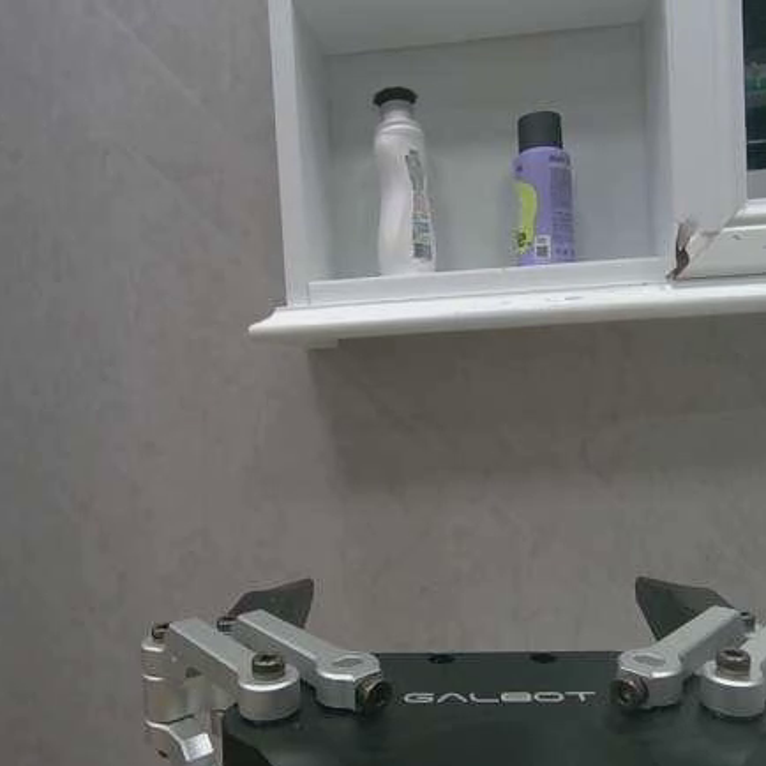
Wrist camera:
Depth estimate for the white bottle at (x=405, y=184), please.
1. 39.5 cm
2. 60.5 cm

1.

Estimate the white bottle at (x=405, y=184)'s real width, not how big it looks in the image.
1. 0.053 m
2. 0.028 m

2.

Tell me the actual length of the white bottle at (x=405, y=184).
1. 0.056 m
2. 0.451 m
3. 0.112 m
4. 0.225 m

3.

